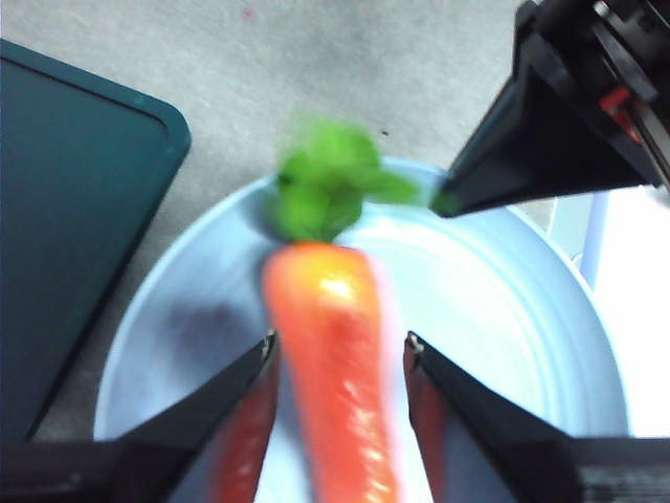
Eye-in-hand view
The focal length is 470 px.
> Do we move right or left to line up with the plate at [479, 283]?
right
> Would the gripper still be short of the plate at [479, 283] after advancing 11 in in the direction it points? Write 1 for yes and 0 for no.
0
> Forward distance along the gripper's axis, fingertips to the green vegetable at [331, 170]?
9.4 cm
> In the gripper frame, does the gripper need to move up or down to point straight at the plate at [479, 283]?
down
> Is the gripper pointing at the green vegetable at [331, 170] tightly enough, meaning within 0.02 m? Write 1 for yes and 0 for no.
0
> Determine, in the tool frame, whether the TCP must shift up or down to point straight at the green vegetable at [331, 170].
up
